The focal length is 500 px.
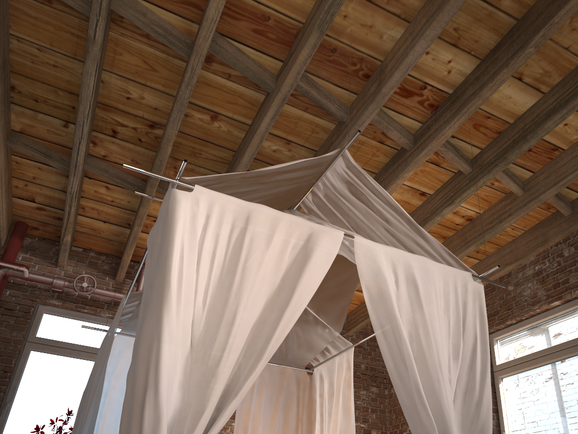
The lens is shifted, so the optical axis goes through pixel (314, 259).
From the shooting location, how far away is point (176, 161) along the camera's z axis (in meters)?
4.25

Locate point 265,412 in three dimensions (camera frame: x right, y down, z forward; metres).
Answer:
(-0.42, 1.32, 4.30)

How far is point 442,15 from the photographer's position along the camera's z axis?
2802mm

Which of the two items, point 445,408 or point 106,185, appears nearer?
point 445,408

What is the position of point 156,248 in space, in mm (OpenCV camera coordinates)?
(-714, -51, 2252)

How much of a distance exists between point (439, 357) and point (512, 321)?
2.80m

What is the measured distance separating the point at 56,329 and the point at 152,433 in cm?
395

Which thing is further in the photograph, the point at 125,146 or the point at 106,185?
the point at 106,185

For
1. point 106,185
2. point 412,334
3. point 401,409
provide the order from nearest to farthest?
point 412,334
point 106,185
point 401,409

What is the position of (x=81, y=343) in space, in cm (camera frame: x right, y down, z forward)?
(-240, 86, 514)

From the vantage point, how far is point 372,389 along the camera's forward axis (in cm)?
639

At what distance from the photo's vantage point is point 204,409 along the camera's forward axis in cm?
185

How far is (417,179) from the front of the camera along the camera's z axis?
436cm

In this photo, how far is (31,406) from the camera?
4.72 metres

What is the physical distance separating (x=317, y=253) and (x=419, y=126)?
1.93 m

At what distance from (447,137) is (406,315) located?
5.34 ft

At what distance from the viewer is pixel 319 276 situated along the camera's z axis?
2.40 meters

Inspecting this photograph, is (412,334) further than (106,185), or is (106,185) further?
(106,185)

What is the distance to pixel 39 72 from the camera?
3.51m

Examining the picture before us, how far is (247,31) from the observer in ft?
10.5

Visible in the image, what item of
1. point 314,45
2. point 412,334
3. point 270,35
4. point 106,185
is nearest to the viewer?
point 412,334

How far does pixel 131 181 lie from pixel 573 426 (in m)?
4.31

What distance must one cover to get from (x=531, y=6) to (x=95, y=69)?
272 centimetres
